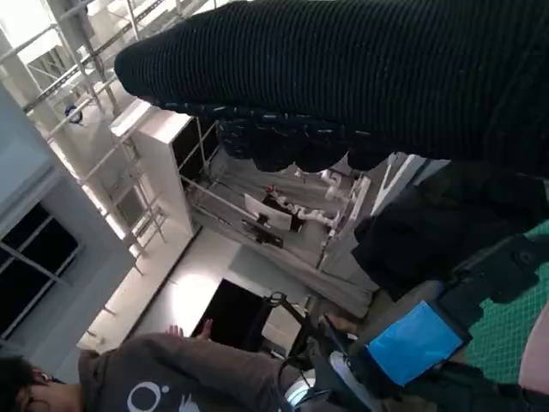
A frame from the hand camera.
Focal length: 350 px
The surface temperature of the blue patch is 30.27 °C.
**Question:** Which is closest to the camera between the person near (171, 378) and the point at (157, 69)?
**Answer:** point at (157, 69)

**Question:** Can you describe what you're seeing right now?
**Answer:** A tilted indoor view shows a person in a dark top with a white print at the lower left, a large black ribbed object across the top, dark equipment with a blue patch at the lower right, and white walls and railings behind.

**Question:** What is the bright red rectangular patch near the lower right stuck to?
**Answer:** The bright rectangular patch there is blue, not red, and it's on a dark piece of equipment.

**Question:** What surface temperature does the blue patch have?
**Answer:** 30.27 °C

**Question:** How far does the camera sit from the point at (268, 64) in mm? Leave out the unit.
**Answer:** 71

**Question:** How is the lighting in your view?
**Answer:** It's uneven, with bright patches on the left and dark, shadowy areas elsewhere.

